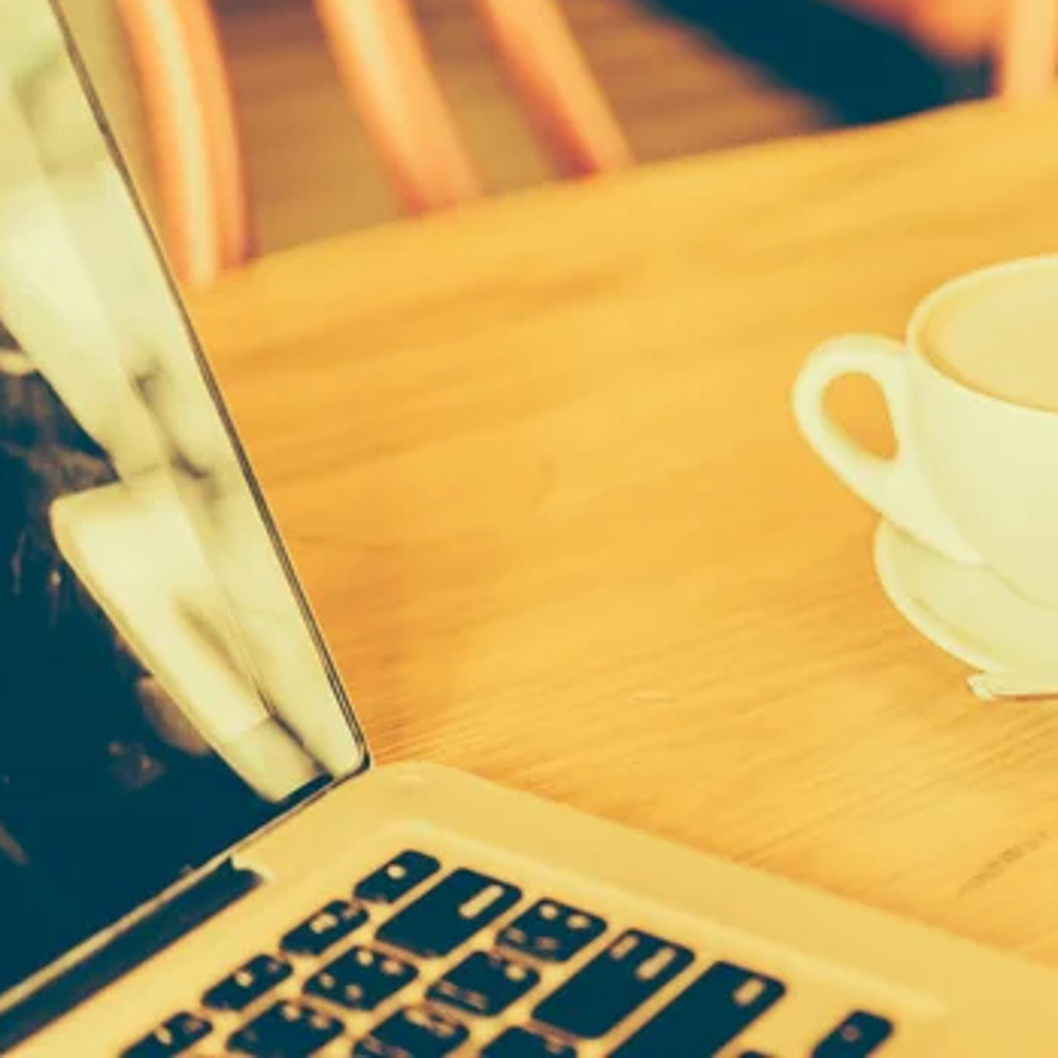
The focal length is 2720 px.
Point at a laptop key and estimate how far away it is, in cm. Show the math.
Location: (613, 983)
Edge pixels: (544, 1023), (680, 947)
Size in pixels = sqrt((680 - 544)^2 + (1023 - 947)^2) = 156 px
Real size: about 2.8 cm
Distance from the camera = focal length * real size / size in pixels = 2720 * 2.8 / 156 = 48.8 cm
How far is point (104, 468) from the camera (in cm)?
52.1
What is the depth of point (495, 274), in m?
0.80
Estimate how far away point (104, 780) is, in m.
0.51
